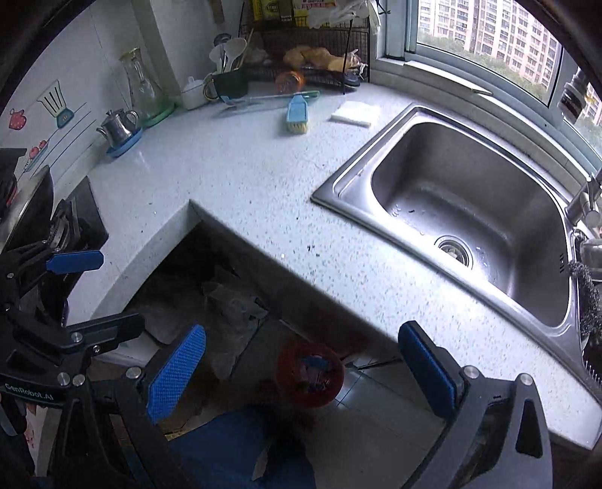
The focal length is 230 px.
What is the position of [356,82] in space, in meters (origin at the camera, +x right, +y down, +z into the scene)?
(0.128, -0.411, 0.416)

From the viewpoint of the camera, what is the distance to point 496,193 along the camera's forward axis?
0.378m

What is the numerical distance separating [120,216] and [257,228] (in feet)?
0.887

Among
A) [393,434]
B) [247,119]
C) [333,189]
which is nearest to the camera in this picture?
[333,189]

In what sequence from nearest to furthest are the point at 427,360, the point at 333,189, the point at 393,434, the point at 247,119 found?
the point at 427,360 → the point at 333,189 → the point at 247,119 → the point at 393,434

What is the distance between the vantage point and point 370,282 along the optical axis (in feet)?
0.682

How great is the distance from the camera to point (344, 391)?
0.818 metres

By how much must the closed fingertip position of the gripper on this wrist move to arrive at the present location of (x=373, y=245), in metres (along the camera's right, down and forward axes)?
(0.071, -0.048, 0.098)

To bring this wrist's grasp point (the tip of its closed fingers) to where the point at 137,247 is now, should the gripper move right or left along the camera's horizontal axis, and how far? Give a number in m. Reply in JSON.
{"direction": "left", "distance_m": 0.229}

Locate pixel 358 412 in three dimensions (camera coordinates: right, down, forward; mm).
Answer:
(227, 636, 766)

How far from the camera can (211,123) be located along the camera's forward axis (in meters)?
0.412

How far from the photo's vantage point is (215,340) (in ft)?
2.505

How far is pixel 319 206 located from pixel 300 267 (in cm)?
8.0

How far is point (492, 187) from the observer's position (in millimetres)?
377

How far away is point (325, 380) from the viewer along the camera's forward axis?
0.744 meters

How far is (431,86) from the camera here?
0.382 metres

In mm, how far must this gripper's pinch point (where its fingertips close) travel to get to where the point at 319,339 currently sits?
663

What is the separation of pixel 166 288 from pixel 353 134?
59.5cm

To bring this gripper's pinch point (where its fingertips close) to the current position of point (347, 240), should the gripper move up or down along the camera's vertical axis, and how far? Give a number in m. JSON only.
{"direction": "up", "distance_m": 0.053}

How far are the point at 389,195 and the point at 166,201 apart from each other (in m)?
0.429

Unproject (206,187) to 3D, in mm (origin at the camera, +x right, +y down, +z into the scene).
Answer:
(-137, -100, 298)

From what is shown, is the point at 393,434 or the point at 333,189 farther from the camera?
the point at 393,434

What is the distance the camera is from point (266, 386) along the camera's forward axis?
2.718ft

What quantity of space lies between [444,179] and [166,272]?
0.776 metres

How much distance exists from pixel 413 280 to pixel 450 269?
45 mm

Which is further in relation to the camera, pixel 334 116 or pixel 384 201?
pixel 384 201
